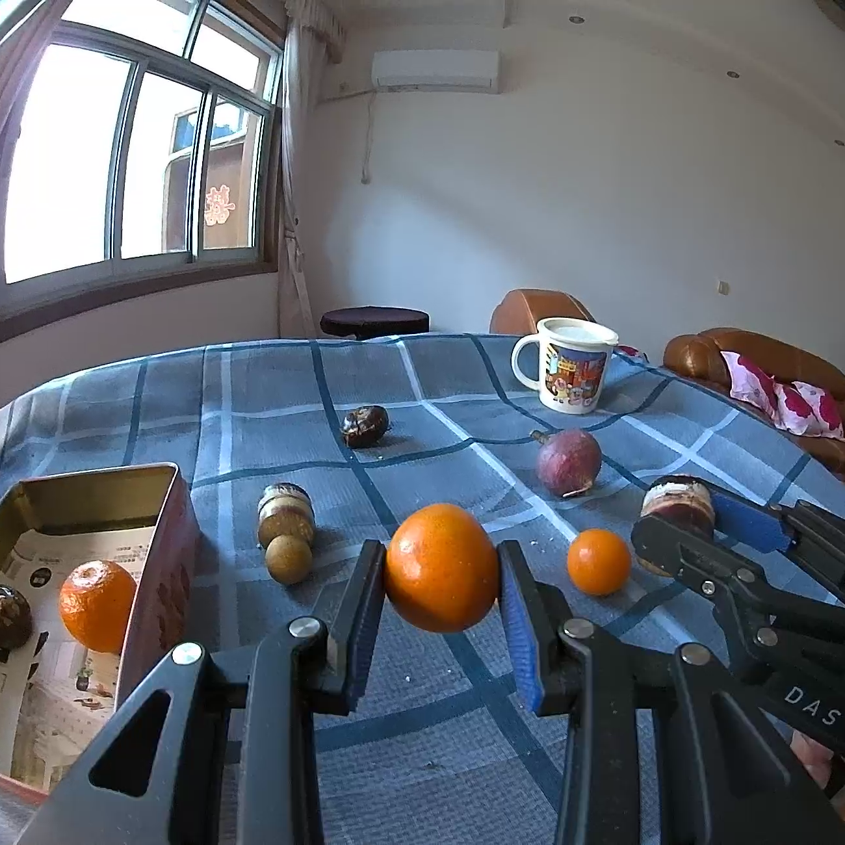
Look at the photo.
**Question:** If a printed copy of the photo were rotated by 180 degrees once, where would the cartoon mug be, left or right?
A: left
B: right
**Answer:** A

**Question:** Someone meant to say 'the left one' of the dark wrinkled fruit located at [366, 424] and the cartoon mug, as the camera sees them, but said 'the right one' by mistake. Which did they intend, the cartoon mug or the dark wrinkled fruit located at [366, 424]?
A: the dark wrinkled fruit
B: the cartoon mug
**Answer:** A

